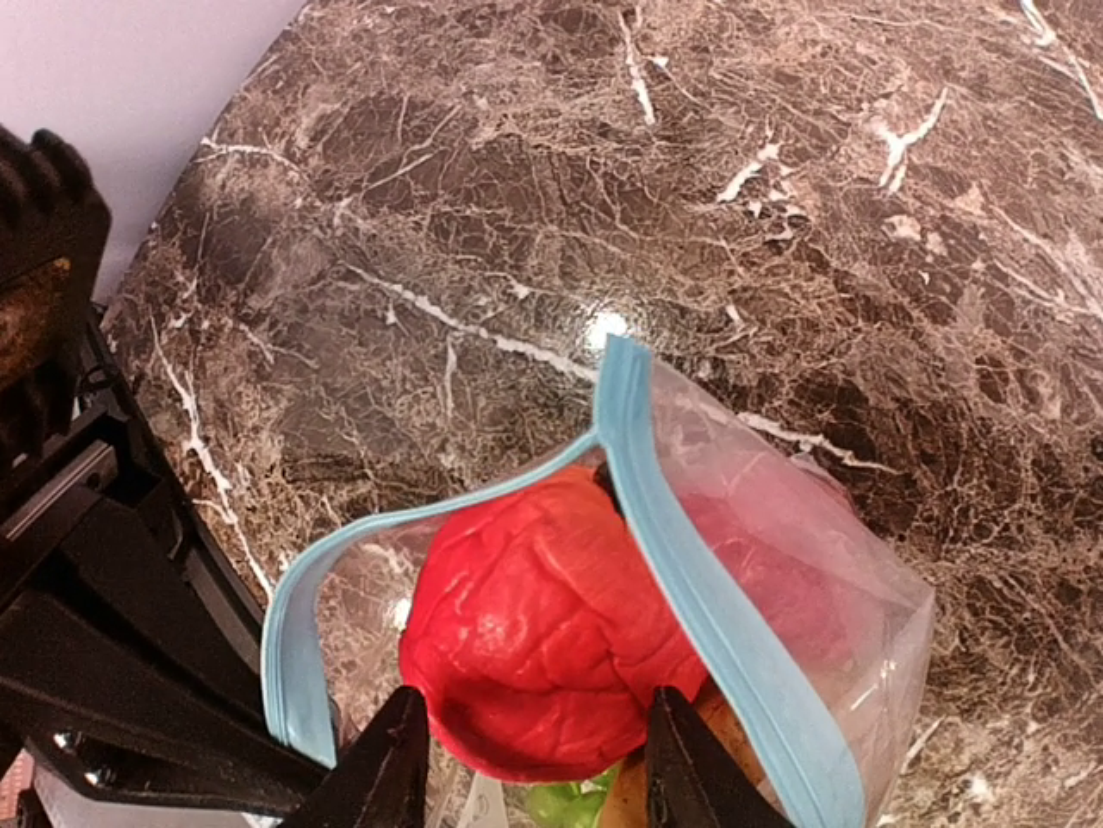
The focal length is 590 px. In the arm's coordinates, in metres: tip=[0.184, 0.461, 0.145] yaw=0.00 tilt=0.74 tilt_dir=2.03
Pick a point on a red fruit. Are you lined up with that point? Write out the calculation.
Red fruit: at (542, 639)
Where the gripper would land if lowered vertically: (556, 701)
Offset right in the image ≈ -0.001 m
Offset up in the image ≈ 0.014 m
Image right, in the arm's axes = (cos(yaw), sin(yaw)) = (cos(0.00), sin(0.00)) = (1.000, 0.000)
Image up, in the arm's axes = (-sin(yaw), cos(yaw)) = (0.000, 1.000)
Move = offset right × image right + offset up × image up = -0.001 × (1.000, 0.000) + 0.014 × (0.000, 1.000) = (-0.001, 0.014) m
New position = tip + move = (0.184, 0.461) + (-0.001, 0.014) = (0.183, 0.475) m
Length of the move = √((-0.001)² + 0.014²) = 0.014 m
Lined up (within 0.02 m)? 0.014 < 0.02, so yes
